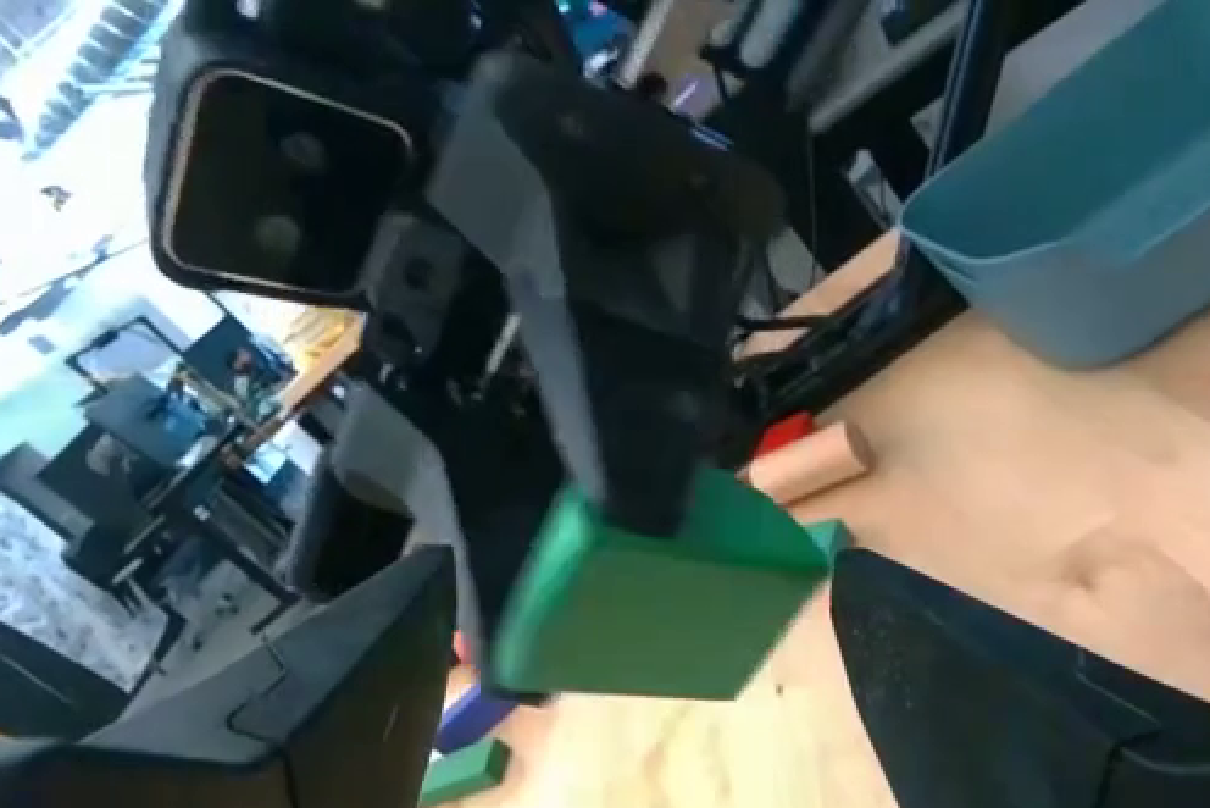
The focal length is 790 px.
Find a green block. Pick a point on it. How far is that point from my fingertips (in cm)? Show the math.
Where the fingertips would meet: pixel (657, 585), depth ≈ 11.0 cm
Green block: pixel (652, 594), depth ≈ 10.1 cm
Forward = object depth − fingertip depth = 10.1 − 11.0 = -0.9 cm
Right of the fingertips ≈ -0.1 cm
Down from the fingertips ≈ 0.0 cm
Straight-line distance = √(forward² + right² + down²) = √((-0.9)² + (-0.1)² + 0.0²) = 0.9 cm
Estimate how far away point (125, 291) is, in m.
4.411
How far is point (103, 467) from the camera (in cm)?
370.5
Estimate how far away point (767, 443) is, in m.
0.496
